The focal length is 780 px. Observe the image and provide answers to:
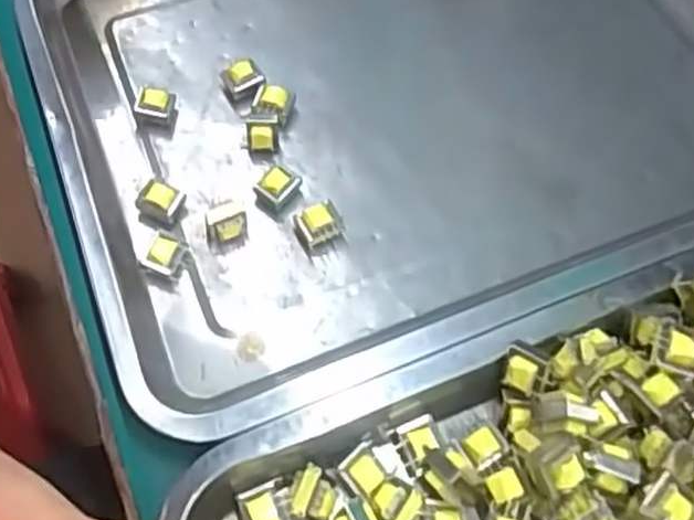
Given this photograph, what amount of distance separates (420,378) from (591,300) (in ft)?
0.277

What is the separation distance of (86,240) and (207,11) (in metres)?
0.167

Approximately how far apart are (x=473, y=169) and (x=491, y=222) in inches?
1.30

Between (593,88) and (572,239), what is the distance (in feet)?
0.315

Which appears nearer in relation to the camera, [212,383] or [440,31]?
[212,383]

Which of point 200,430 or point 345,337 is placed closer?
point 200,430

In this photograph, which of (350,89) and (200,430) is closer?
(200,430)

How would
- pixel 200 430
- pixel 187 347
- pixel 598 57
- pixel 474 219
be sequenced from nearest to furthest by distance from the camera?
1. pixel 200 430
2. pixel 187 347
3. pixel 474 219
4. pixel 598 57

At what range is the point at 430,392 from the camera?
13.54 inches

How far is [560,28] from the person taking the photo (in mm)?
455

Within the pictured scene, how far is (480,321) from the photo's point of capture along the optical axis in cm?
35.3

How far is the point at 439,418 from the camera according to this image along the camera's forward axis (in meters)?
0.353

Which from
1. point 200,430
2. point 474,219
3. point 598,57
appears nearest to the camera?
point 200,430

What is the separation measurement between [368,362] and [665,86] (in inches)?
9.20

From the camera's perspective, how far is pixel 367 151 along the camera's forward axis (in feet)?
1.359

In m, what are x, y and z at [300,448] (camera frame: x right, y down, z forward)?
(-0.020, 0.076, 0.333)

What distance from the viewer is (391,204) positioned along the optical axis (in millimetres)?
400

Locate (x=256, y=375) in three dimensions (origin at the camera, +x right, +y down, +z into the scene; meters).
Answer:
(-0.041, 0.051, 0.359)

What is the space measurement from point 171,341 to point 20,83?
0.563 feet

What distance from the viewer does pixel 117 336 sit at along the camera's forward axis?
34.0cm

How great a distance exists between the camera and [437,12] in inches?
17.80

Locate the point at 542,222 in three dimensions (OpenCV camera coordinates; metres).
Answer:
(0.096, -0.020, 0.400)

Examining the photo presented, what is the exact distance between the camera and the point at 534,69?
44.0 cm
